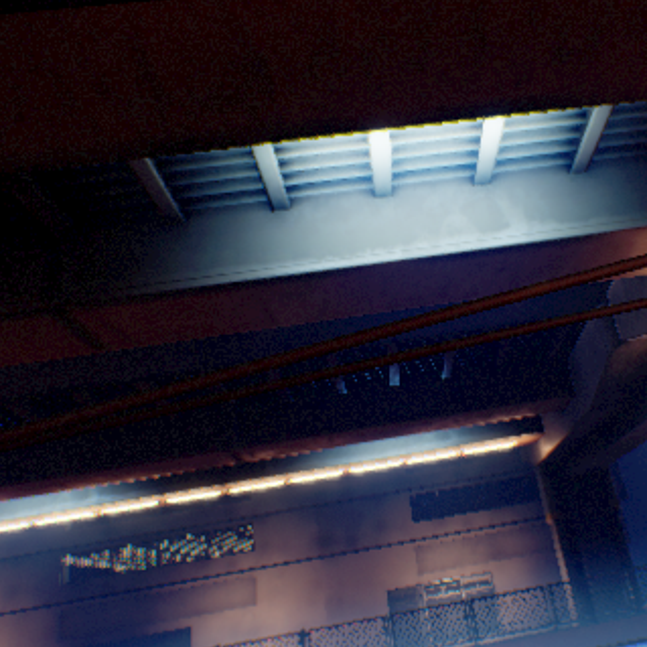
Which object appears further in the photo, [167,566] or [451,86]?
[167,566]

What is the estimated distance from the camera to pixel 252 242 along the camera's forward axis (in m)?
11.1

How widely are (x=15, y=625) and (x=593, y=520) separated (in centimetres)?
3315

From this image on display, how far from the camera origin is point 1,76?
6620mm

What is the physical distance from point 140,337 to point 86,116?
5.97 meters

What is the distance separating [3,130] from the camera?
7.32m

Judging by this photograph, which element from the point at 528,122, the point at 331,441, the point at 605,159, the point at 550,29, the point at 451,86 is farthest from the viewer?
the point at 331,441

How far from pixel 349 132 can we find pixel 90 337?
22.6 ft

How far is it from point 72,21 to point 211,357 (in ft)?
43.7

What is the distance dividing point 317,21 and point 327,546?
37.9 m

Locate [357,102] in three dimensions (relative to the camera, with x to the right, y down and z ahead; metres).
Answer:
(0.42, -2.47, 7.18)

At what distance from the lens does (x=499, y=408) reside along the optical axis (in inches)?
827

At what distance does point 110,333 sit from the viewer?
12.3 meters

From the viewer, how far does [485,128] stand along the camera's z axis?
9.62 metres

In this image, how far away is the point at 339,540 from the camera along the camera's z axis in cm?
4040

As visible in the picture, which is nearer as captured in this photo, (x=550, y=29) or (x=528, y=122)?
(x=550, y=29)

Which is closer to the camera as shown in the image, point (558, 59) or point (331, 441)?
point (558, 59)

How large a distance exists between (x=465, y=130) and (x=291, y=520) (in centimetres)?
3482

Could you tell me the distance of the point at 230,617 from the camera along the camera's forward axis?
39669mm

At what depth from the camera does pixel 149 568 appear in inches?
1628

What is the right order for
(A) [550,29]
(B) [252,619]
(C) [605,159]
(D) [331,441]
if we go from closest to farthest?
(A) [550,29]
(C) [605,159]
(D) [331,441]
(B) [252,619]

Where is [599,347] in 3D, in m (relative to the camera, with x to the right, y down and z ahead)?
(7.95, 0.69, 17.59)

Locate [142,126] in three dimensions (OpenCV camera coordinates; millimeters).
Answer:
(-1876, -2142, 7365)
